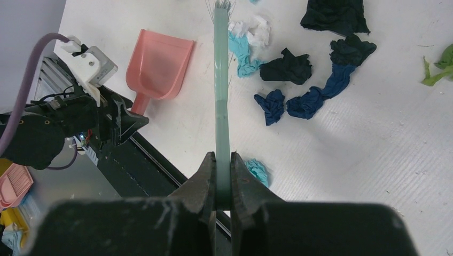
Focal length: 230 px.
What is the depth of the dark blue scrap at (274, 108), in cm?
35.8
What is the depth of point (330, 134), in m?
0.31
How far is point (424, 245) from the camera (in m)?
0.26
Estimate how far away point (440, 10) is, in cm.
25.3
